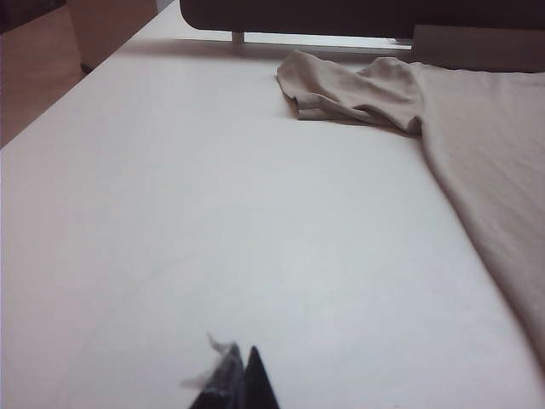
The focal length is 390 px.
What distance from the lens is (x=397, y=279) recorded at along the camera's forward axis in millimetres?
279

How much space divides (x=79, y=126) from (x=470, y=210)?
423 mm

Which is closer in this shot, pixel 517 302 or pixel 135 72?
pixel 517 302

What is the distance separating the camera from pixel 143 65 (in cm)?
61.5

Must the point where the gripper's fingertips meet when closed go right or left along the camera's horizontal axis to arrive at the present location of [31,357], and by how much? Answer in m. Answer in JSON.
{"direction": "left", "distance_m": 0.134}

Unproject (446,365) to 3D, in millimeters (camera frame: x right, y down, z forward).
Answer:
(98, 93, 228)

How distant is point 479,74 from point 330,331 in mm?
552

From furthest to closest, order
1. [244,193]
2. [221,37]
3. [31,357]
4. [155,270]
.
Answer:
[221,37] → [244,193] → [155,270] → [31,357]

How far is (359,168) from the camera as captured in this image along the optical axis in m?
0.40

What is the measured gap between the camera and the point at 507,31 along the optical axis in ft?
2.20

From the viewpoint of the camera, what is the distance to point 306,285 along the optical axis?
27.1cm

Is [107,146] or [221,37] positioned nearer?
[107,146]

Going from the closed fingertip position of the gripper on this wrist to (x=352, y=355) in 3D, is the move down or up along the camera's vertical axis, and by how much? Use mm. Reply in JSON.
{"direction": "down", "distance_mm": 51}

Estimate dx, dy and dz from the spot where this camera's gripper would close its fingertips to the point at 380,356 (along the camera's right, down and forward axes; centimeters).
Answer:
(6.9, 5.2, 13.5)

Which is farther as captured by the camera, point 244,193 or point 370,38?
point 370,38

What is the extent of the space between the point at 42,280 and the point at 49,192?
110 millimetres

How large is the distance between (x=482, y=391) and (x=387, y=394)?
2.13 inches

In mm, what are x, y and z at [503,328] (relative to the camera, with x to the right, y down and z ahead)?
(143, 79, 249)

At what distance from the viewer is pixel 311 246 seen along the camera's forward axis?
0.991 ft

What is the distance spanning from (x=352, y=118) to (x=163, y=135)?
0.23m

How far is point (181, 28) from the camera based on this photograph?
0.80 meters

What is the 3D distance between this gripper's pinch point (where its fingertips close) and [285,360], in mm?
143

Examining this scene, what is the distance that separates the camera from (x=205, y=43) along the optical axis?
0.71 meters

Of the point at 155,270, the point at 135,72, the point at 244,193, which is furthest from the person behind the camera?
the point at 135,72

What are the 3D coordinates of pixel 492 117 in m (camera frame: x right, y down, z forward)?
(0.270, -0.112, 0.493)

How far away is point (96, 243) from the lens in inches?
11.73
